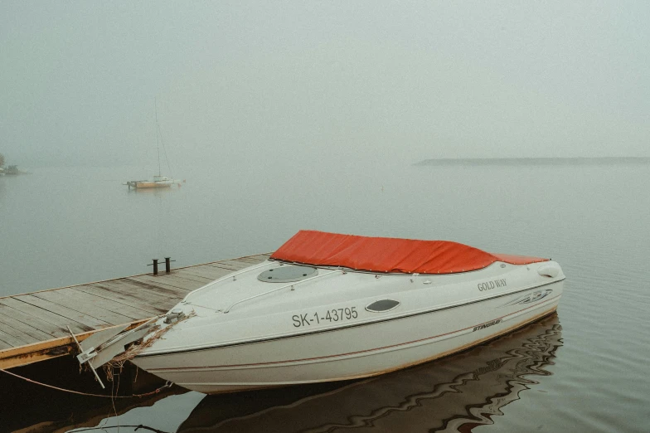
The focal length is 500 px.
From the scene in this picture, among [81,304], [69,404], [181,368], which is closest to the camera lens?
[181,368]

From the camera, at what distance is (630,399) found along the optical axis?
281 inches

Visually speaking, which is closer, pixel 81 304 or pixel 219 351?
pixel 219 351

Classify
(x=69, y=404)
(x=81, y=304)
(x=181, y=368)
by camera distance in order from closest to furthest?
1. (x=181, y=368)
2. (x=69, y=404)
3. (x=81, y=304)

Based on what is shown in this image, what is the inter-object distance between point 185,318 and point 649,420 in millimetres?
6290

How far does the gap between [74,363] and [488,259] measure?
6.81 metres

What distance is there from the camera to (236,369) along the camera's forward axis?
20.7ft

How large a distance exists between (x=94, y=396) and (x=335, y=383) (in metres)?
3.55

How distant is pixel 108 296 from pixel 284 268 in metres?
3.59

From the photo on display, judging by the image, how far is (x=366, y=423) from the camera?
650 cm

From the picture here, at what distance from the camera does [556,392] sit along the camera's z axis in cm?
744

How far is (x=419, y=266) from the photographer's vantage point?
7812 mm

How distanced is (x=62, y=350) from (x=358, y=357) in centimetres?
403

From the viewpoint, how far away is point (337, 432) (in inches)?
249

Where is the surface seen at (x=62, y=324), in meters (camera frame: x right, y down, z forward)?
(-3.93, 1.62, 7.46)

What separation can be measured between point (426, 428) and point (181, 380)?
3175mm

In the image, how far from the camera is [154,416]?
694cm

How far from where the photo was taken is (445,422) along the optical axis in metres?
6.59

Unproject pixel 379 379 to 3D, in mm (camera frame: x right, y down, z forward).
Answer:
(810, 2431, 7438)

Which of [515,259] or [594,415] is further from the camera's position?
[515,259]

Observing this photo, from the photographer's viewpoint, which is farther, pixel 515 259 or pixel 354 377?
pixel 515 259

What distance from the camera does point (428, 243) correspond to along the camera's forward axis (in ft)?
26.7

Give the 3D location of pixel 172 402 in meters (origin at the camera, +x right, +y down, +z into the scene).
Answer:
(-2.23, 2.72, 7.29)
